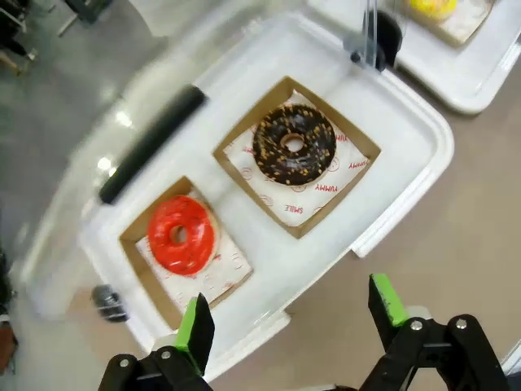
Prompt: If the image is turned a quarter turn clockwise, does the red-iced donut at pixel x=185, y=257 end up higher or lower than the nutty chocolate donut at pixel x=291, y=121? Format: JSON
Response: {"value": "higher"}

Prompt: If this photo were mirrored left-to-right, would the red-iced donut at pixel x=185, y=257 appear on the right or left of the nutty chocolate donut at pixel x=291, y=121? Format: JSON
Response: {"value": "right"}

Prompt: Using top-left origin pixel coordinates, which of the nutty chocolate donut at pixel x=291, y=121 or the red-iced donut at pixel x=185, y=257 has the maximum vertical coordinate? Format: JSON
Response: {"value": "the red-iced donut"}

